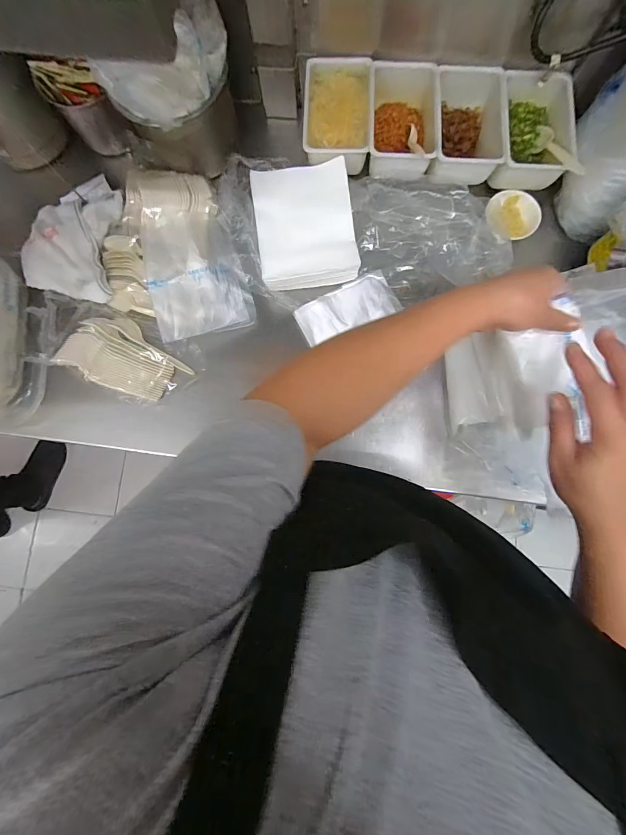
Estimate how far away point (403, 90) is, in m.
0.442
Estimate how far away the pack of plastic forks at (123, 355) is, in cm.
47.3
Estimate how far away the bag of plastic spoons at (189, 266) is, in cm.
46.7
